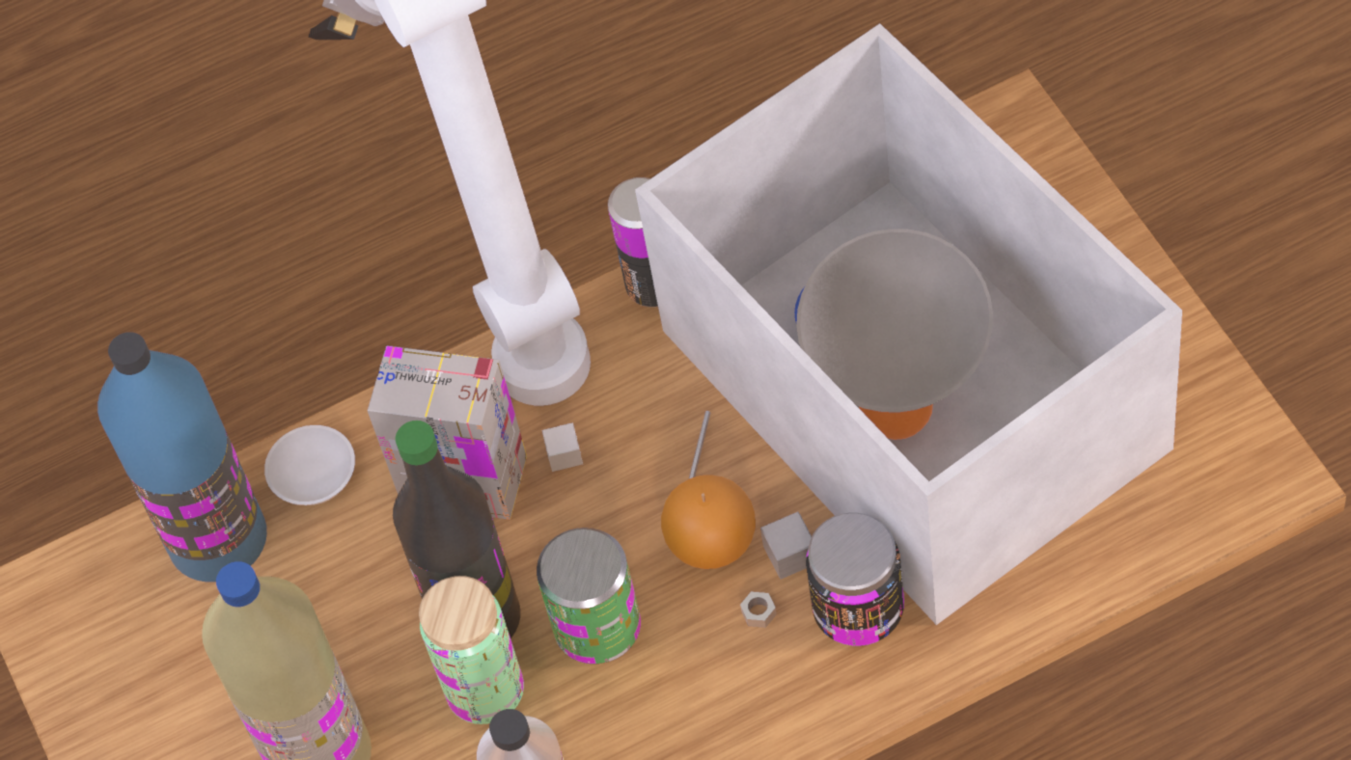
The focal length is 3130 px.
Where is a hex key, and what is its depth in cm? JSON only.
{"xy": [700, 445], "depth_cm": 270.6}
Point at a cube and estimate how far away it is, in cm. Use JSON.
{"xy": [562, 447], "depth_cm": 269.3}
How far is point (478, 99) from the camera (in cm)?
245.5
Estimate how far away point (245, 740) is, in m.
2.61
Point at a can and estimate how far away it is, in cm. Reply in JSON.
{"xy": [589, 595], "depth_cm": 252.2}
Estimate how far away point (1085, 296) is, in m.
2.60
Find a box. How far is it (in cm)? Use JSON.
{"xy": [454, 416], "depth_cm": 256.2}
